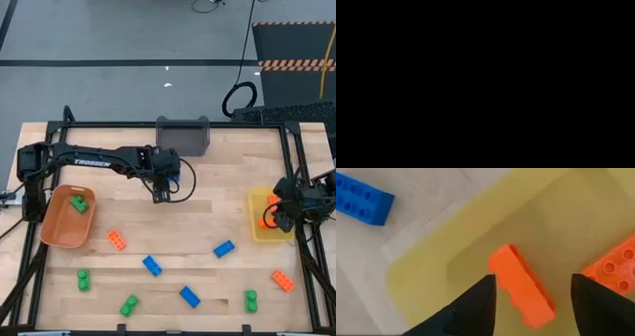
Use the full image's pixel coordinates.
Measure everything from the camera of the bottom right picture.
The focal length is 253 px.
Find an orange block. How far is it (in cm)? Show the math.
Pixel: (522, 284)
Edge pixels: (497, 250), (546, 323)
Apparent size = √((546 − 497)² + (323 − 250)²) = 88 px
Real size ≈ 6.4 cm
Depth = focal length × real size / apparent size = 253 × 6.4 / 88 = 18.4 cm
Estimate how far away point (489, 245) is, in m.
0.219
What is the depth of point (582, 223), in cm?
20.7
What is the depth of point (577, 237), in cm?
20.8
